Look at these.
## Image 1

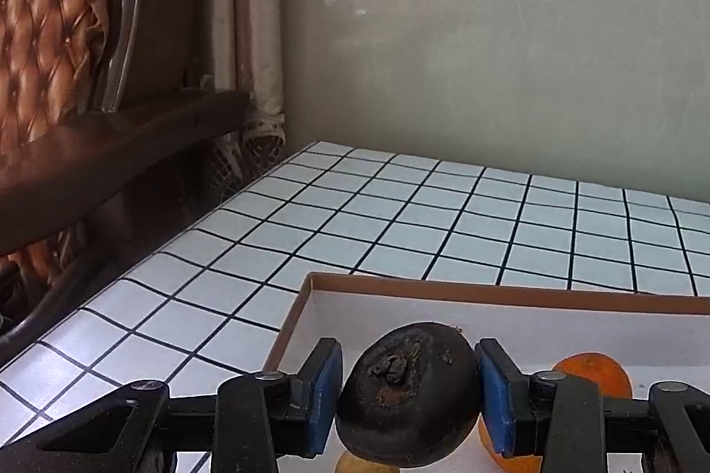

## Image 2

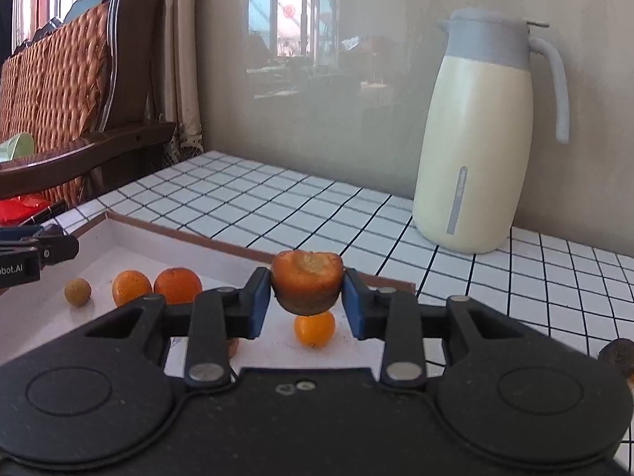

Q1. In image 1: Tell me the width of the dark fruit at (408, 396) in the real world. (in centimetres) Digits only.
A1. 3.2

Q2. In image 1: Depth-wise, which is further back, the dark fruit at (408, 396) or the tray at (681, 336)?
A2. tray

